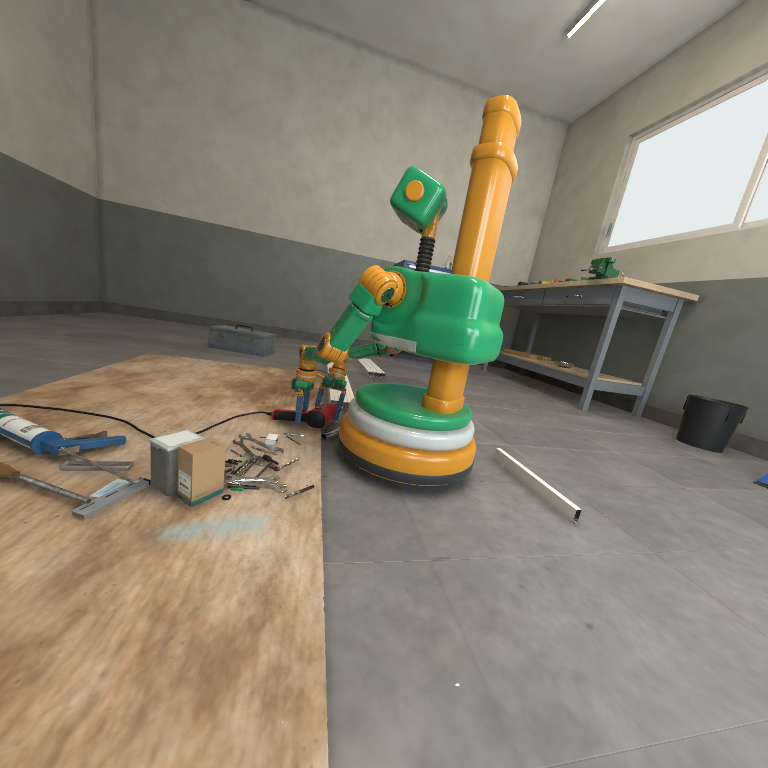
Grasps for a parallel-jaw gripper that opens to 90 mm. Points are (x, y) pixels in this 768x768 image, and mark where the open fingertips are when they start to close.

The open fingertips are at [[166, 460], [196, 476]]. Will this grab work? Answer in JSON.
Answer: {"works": false, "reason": "blocked"}

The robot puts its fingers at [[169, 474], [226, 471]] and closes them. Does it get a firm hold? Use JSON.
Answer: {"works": false, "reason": "slips"}

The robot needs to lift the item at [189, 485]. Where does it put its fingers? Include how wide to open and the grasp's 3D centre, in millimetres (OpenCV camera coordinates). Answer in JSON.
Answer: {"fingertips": [[174, 461], [227, 459]], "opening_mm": 90, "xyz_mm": [-360, 152, 605]}

